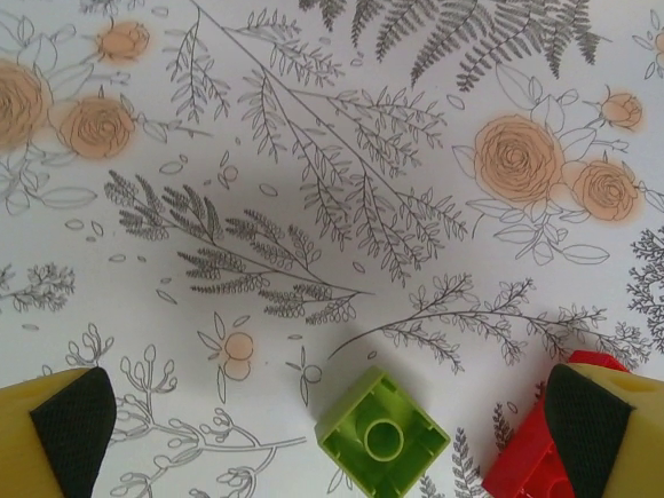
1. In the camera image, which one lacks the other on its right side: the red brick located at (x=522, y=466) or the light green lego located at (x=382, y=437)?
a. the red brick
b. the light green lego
a
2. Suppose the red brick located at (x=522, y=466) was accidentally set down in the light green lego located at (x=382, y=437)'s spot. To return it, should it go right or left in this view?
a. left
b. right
b
